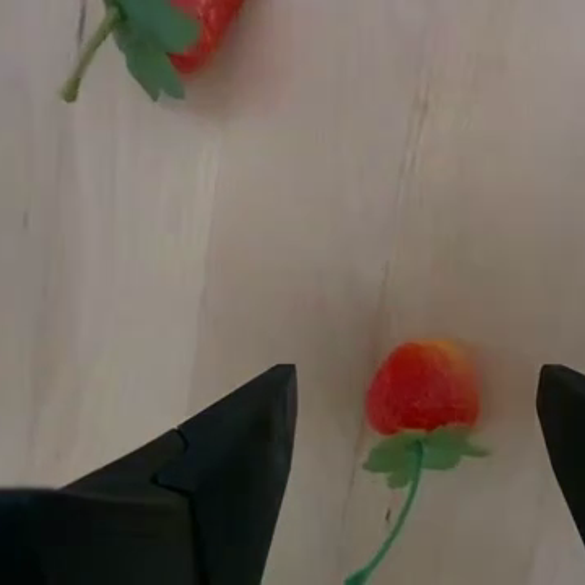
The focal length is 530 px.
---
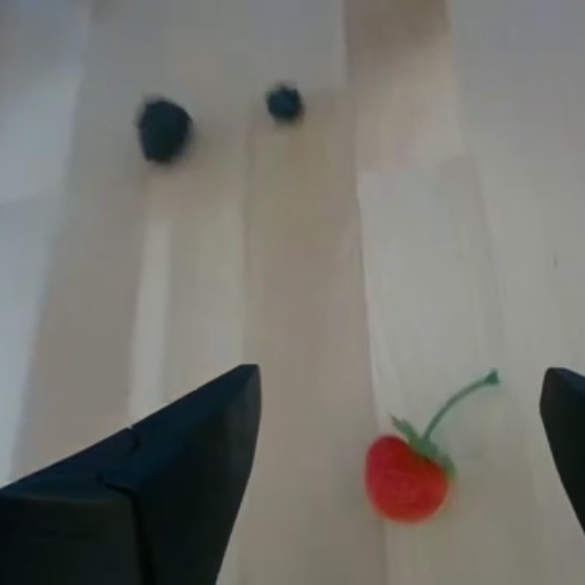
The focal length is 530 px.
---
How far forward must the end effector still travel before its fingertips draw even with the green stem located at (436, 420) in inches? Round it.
2 in

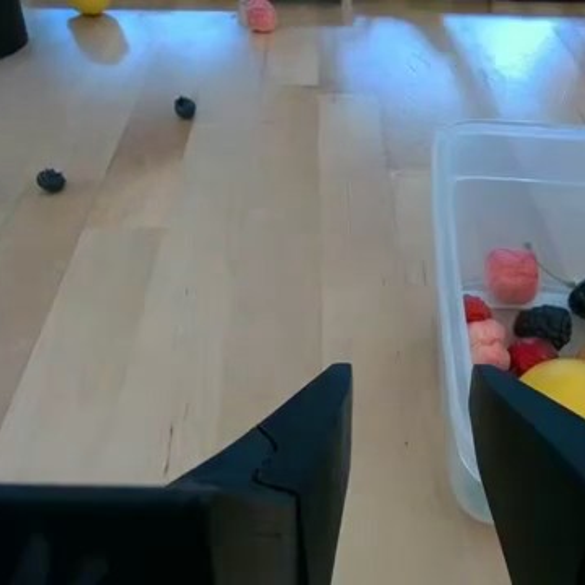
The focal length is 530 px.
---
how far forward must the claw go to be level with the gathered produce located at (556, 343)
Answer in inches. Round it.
6 in

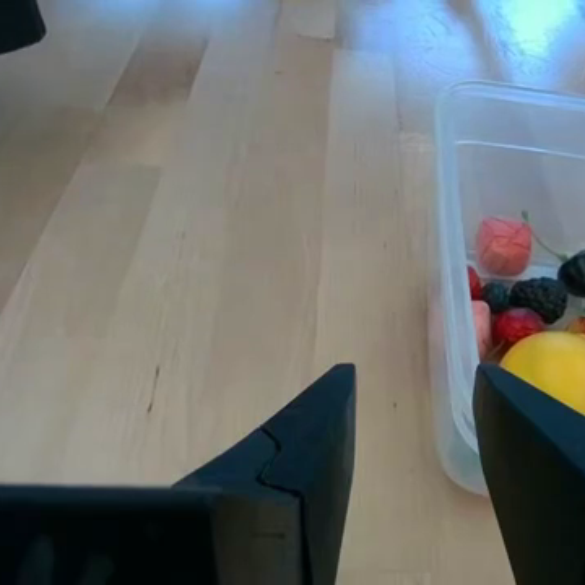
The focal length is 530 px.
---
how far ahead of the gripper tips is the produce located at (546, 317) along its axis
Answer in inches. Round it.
6 in

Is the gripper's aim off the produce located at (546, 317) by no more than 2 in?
No

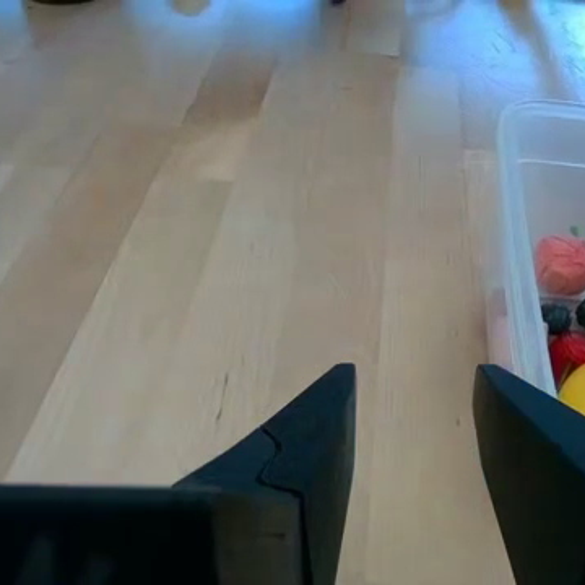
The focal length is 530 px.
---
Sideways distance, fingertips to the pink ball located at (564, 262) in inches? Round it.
Right: 4 in

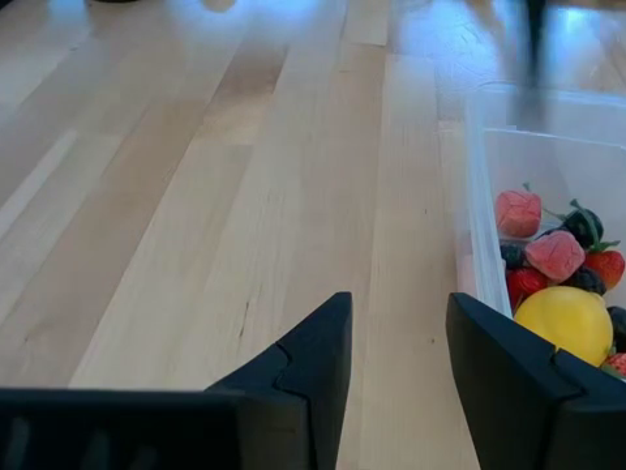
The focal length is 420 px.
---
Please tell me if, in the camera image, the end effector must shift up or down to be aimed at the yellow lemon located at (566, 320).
Down

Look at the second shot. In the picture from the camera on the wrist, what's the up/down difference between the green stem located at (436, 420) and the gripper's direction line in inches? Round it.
Down: 2 in

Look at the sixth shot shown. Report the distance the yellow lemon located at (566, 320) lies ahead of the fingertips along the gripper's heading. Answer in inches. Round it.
4 in

